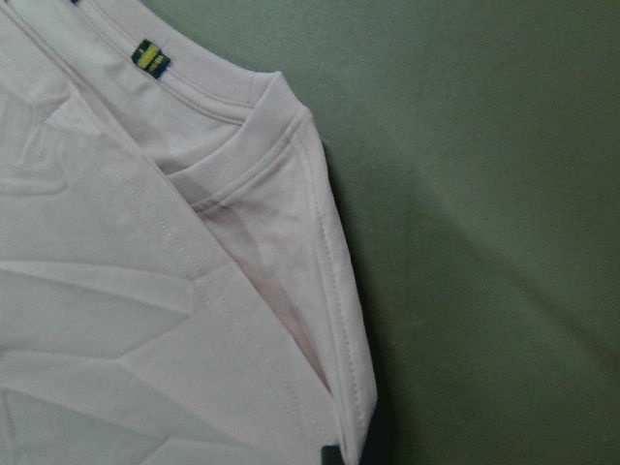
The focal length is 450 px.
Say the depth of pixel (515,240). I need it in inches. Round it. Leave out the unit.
7
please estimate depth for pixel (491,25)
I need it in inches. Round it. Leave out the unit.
7
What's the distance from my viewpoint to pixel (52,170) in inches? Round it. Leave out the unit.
8
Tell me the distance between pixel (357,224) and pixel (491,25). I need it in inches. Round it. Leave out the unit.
4
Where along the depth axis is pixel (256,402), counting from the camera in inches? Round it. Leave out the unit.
7
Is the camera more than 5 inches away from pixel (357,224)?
Yes.
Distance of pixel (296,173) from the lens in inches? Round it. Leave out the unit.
8
